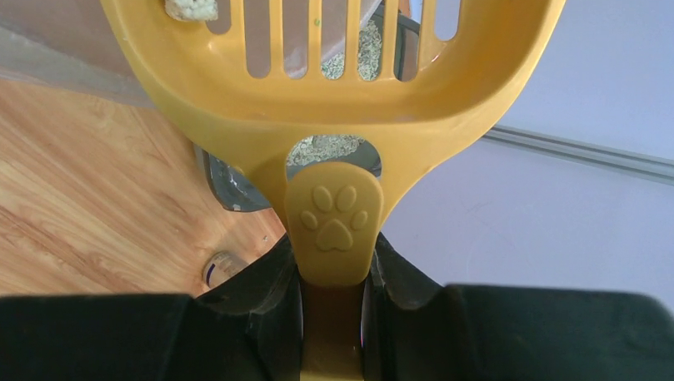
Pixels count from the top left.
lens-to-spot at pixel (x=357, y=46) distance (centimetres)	10.2
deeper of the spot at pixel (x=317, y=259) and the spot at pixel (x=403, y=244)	spot at pixel (x=403, y=244)
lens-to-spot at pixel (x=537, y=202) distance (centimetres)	65.9
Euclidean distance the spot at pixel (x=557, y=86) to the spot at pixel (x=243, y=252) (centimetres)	60.7
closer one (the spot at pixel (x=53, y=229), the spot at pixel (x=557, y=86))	spot at pixel (x=53, y=229)
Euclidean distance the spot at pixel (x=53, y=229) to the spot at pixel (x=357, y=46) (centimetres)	33.6
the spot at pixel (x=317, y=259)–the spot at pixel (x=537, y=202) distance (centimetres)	68.0
